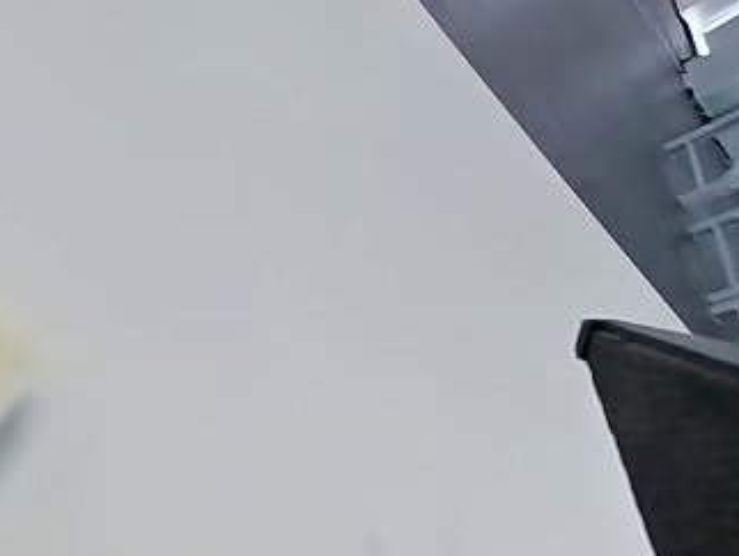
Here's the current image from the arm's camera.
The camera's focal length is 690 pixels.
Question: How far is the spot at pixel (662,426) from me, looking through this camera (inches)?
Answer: 3.5 inches

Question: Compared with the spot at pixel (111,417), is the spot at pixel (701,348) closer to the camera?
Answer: yes

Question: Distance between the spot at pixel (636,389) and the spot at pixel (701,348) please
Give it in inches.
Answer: 0.4 inches

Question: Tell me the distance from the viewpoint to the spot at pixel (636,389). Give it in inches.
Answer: 3.7 inches

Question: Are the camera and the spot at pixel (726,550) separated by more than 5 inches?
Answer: no

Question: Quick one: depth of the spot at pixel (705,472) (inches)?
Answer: 3.1 inches

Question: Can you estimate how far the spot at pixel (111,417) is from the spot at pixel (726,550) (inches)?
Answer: 3.3 inches

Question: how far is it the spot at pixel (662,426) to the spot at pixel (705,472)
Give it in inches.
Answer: 0.3 inches

